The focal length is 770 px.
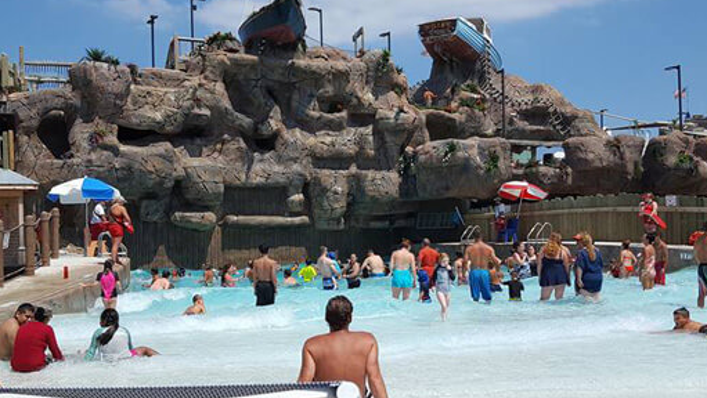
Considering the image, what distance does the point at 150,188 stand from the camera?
25252 mm

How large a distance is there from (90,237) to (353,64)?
37.1 feet

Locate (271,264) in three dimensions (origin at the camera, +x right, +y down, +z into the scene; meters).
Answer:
(-1.50, 1.21, 14.35)

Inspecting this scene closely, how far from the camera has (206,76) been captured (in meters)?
26.4

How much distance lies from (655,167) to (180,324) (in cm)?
2322

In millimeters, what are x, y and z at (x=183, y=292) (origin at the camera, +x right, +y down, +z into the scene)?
(-3861, 2127, 17797)

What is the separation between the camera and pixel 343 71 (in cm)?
2801

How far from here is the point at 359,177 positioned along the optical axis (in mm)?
28192

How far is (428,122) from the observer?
32081 mm

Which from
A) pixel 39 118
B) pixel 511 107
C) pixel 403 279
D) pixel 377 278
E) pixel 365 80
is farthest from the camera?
pixel 511 107

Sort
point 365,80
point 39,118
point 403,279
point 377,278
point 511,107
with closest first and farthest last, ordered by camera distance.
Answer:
point 403,279
point 377,278
point 39,118
point 365,80
point 511,107

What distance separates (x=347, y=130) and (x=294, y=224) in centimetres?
394

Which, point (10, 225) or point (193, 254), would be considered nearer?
point (10, 225)

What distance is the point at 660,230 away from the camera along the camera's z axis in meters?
19.8

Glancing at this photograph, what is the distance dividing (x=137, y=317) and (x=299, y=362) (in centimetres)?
616

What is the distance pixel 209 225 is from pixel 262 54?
6.23 meters

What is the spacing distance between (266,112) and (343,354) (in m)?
23.4

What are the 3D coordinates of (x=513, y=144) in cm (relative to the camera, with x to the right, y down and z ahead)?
(699, -238, 3342)

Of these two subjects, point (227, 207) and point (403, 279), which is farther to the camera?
point (227, 207)

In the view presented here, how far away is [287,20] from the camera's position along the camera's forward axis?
26700 millimetres

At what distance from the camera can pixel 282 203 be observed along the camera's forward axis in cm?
2785

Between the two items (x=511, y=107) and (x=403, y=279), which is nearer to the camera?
(x=403, y=279)

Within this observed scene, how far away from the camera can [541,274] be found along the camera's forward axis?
1383 cm
